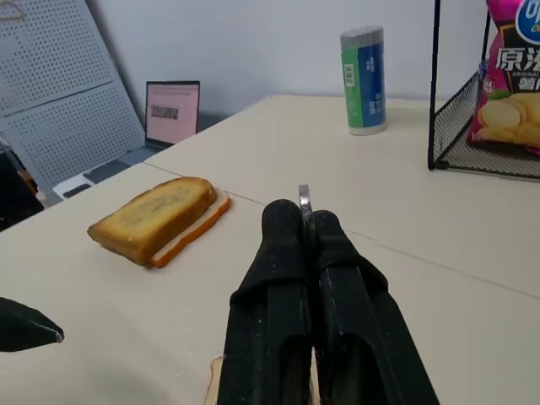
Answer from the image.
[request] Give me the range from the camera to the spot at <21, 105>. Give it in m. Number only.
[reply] 1.213
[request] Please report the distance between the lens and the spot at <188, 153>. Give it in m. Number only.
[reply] 0.650
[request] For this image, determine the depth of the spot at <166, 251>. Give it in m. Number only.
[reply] 0.364
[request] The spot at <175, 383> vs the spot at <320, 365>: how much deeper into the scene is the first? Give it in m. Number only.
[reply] 0.178
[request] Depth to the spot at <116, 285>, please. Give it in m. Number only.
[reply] 0.351
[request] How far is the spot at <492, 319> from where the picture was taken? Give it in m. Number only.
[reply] 0.229
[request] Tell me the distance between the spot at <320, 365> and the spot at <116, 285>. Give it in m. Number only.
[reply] 0.339
